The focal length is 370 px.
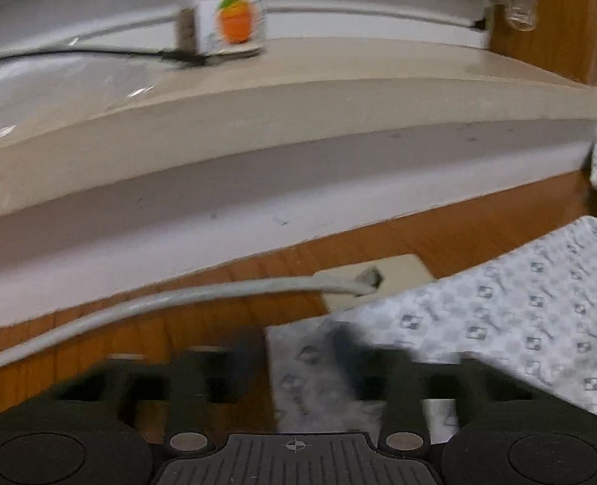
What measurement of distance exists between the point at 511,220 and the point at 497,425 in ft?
0.804

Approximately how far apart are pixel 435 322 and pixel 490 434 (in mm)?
117

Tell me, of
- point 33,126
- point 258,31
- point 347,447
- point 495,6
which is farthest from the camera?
point 495,6

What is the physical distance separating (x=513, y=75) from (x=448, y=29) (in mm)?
134

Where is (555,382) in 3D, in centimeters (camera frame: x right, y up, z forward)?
(12.2, -6.6, 13.4)

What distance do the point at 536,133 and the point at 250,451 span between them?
34.8 centimetres

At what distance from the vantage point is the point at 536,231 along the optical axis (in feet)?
0.830

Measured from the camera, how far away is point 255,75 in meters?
0.142

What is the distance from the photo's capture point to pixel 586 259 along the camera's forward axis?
199mm

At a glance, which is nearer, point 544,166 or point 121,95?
point 121,95

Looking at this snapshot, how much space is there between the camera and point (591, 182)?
0.331 meters

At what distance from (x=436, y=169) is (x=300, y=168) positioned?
0.358 ft

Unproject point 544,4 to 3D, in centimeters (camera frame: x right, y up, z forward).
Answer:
(23.6, 22.9, 23.8)

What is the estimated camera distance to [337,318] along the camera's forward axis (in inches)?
6.88

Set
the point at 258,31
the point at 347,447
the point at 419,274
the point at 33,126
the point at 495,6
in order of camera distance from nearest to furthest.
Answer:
the point at 347,447, the point at 33,126, the point at 258,31, the point at 419,274, the point at 495,6

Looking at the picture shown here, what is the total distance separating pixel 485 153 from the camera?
0.263 metres

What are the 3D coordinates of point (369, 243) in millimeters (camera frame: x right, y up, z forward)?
(45, 0, 234)

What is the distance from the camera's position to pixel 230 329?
17.7 cm

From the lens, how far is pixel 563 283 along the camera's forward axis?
18.5cm

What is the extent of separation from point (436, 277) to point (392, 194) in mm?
66

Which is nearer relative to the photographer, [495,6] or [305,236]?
[305,236]

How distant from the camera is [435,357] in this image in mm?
158

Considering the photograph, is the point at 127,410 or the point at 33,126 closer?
the point at 127,410
